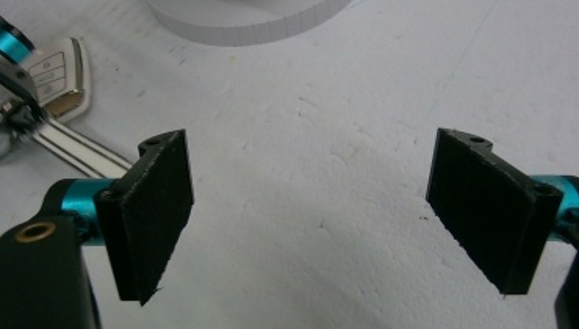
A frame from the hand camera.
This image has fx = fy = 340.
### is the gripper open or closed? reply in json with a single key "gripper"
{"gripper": "open"}

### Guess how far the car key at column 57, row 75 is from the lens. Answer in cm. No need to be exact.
20cm

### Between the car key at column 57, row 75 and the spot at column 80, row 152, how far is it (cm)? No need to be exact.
6cm

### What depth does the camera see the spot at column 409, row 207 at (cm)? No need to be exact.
15cm

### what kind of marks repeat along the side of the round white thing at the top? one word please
lines

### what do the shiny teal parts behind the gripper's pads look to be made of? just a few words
coloured metal

